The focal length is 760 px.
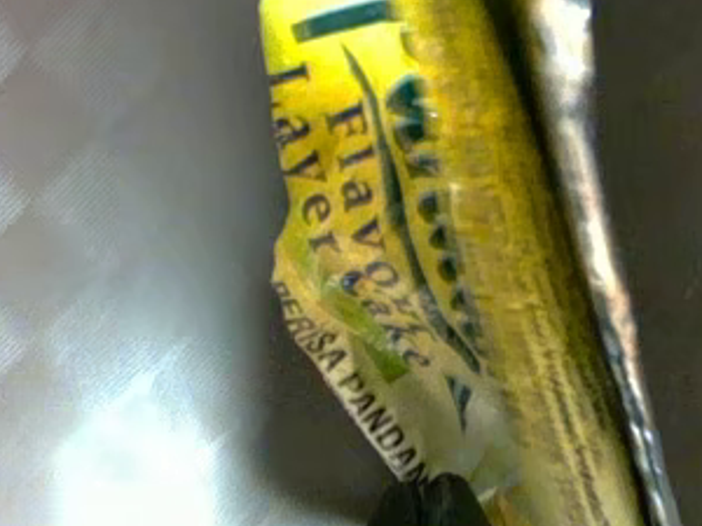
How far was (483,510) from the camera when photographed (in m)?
0.091

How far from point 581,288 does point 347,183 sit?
3.0 centimetres

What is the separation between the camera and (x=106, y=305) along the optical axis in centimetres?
9.8

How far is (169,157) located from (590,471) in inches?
2.45

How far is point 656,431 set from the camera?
0.092m

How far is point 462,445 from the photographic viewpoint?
0.299ft

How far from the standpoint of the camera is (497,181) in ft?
0.269

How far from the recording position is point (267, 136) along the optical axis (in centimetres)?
9.1

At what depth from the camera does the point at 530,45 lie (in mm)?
82

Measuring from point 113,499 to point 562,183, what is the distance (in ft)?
0.233

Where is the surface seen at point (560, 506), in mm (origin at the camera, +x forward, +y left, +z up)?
(87, -25, -29)

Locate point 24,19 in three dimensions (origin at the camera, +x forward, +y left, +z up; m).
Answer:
(0.092, 0.038, 0.028)

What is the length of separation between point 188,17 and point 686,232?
64mm

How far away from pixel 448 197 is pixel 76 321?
50mm

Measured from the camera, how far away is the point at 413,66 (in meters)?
0.081

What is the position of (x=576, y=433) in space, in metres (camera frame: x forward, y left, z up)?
(0.086, -0.026, -0.020)

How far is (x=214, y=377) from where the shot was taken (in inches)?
3.86

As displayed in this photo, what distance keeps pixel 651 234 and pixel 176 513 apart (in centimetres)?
7.1
